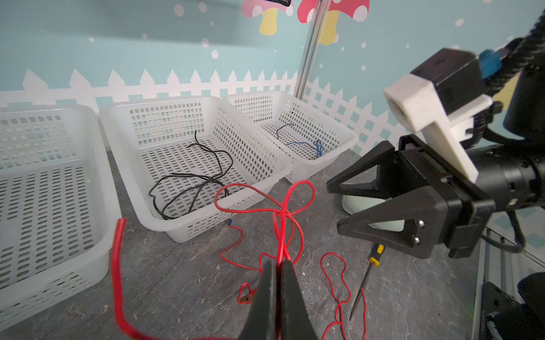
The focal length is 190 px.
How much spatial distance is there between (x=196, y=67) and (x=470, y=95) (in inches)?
22.39

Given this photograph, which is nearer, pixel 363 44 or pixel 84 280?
pixel 84 280

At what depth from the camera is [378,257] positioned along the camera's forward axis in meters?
0.373

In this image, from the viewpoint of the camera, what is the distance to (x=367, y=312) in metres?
0.305

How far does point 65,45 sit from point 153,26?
158mm

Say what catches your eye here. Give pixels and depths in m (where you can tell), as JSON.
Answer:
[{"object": "black cable", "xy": [189, 175]}, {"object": "table", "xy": [176, 280], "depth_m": 0.283}, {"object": "blue cable", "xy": [318, 147]}, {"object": "red cable", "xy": [282, 235]}]

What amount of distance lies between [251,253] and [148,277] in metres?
0.155

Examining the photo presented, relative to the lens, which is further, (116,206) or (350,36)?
(350,36)

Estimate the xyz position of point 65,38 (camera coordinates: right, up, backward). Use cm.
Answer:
(-38.7, 21.5, -34.9)

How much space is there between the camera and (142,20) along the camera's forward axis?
1.328 feet

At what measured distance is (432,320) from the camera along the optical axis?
1.038 ft

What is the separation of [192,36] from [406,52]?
0.591m

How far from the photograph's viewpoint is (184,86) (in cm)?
53.0

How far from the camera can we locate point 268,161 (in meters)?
0.420

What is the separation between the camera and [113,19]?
0.376m

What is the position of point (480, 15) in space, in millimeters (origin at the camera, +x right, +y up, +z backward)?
(466, 316, -434)

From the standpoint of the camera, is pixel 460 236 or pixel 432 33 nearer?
pixel 460 236

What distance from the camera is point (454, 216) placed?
0.472 ft
